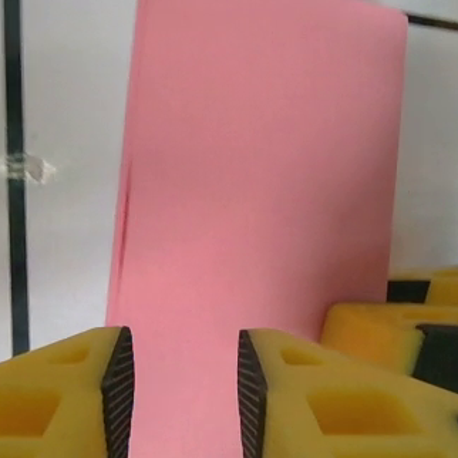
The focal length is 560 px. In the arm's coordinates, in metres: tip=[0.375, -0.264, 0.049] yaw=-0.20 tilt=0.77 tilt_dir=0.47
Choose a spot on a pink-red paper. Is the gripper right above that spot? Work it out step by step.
Pink-red paper: pixel (263, 98)
Where the gripper would land: (76, 298)
Error right in the picture ≈ 0.057 m
Error up in the picture ≈ 0.046 m
Picture right, in the arm's axes = (cos(yaw), sin(yaw)) = (cos(-0.20), sin(-0.20)) = (0.980, -0.199)
Picture up, in the arm's axes = (-sin(yaw), cos(yaw)) = (0.199, 0.980)
Move = error right × picture right + error up × picture up = 0.057 × (0.980, -0.199) + 0.046 × (0.199, 0.980) = (0.065, 0.034) m
Target = tip + move = (0.375, -0.264) + (0.065, 0.034) = (0.440, -0.230) m
Distance to move = √(0.065² + 0.034²) = 0.073 m
Lined up (within 0.02 m)? 0.073 ≥ 0.02, so no
